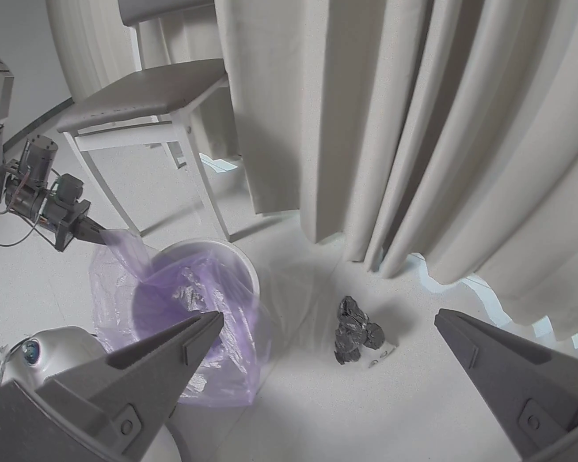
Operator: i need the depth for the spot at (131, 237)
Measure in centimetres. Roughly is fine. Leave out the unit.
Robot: 37
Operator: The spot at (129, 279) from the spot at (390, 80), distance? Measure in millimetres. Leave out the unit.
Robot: 515
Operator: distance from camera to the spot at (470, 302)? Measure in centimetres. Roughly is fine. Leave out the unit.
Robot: 52
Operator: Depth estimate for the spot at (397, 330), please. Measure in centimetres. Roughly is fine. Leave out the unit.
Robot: 51
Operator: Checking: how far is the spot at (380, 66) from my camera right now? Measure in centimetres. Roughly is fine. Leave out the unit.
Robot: 24
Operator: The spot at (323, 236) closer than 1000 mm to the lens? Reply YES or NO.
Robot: YES
